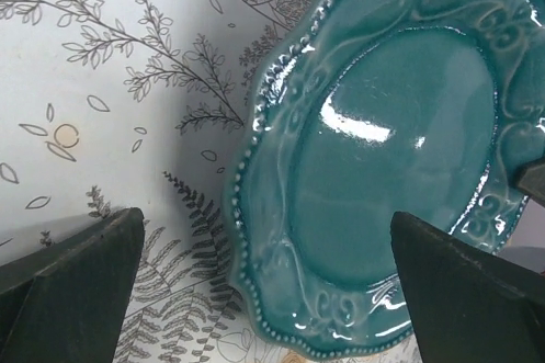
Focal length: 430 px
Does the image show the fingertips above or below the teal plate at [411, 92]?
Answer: below
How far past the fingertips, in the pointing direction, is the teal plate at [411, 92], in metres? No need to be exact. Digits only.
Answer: 0.07
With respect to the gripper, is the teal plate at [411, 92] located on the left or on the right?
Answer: right
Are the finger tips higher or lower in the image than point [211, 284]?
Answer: higher
